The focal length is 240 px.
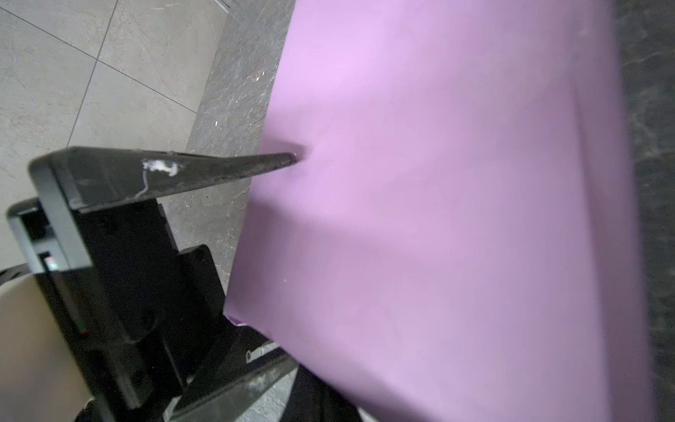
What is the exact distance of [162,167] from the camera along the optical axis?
80mm

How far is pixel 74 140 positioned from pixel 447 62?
0.67 m

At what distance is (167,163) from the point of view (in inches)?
3.16

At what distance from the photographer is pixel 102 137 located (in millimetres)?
495

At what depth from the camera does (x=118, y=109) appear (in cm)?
50.6

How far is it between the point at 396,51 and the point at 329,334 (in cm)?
8.3

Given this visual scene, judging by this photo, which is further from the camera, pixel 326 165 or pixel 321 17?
pixel 321 17

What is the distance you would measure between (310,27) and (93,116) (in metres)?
0.60

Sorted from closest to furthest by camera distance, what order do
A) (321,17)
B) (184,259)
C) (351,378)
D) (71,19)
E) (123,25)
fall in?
(351,378) < (321,17) < (184,259) < (71,19) < (123,25)

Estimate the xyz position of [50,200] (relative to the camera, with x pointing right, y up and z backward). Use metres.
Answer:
(-0.087, 0.003, -0.075)

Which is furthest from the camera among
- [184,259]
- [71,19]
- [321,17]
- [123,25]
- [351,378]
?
[123,25]

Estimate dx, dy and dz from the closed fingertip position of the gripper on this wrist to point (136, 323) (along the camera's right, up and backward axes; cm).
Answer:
(-7.4, 0.8, -0.1)

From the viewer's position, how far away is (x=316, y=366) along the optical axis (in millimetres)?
71

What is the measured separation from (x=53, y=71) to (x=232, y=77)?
339 mm

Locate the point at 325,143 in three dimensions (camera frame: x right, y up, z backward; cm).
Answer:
(0.1, 2.3, -8.5)

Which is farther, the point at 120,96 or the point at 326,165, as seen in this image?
the point at 120,96

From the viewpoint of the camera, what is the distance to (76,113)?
46.5 centimetres

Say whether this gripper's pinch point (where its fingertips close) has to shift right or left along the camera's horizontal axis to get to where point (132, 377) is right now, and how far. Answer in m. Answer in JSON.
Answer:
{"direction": "left", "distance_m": 0.081}

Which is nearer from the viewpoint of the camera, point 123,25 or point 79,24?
point 79,24

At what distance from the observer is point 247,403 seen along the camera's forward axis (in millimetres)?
106

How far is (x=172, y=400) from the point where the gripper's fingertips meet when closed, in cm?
8.3

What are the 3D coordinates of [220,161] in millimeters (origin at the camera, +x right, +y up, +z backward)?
(-37, 17, -85)

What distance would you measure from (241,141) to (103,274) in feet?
0.92

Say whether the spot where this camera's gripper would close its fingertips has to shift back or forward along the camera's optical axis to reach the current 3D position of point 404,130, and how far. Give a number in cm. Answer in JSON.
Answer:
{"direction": "back", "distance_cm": 3.1}

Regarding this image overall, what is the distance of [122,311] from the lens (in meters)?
0.09

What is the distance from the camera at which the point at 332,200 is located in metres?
0.07

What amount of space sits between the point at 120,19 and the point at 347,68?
0.67 meters
